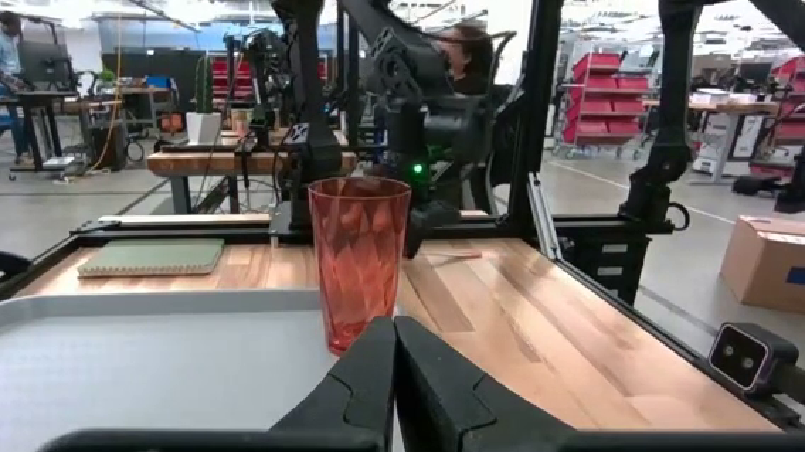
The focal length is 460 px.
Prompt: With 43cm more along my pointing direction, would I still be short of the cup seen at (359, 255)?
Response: no

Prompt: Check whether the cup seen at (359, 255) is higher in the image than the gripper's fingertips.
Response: yes

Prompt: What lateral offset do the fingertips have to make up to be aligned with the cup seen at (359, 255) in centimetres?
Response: left 0.8cm

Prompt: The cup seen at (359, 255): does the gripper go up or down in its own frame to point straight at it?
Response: down

